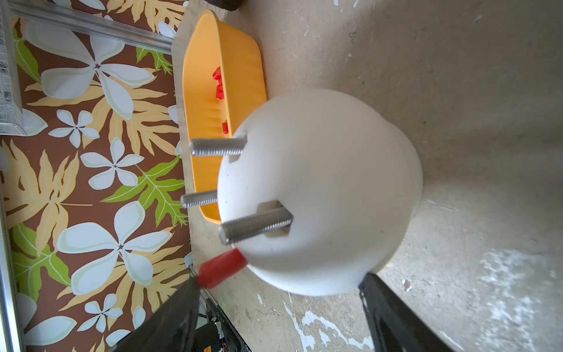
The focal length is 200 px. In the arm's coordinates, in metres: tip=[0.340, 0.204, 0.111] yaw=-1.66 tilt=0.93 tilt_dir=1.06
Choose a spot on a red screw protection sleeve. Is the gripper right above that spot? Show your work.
Red screw protection sleeve: at (220, 267)
Spot straight below the gripper: (281, 288)
Offset right in the image: about -0.021 m
Offset up in the image: about 0.008 m
Image right, in the arm's axes = (cos(yaw), sin(yaw)) = (cos(-1.66), sin(-1.66)) = (-0.089, -0.996)
Image up, in the arm's axes = (-sin(yaw), cos(yaw)) = (0.996, -0.089)
Move = offset right * image right + offset up * image up = -0.021 * (-0.089, -0.996) + 0.008 * (0.996, -0.089) = (0.010, 0.020) m
New position = tip + move = (0.340, 0.204) + (0.010, 0.020) = (0.350, 0.224) m
Distance to move = sqrt(0.010^2 + 0.020^2) = 0.022 m
Lined up (within 0.02 m)? 0.022 >= 0.02, so no
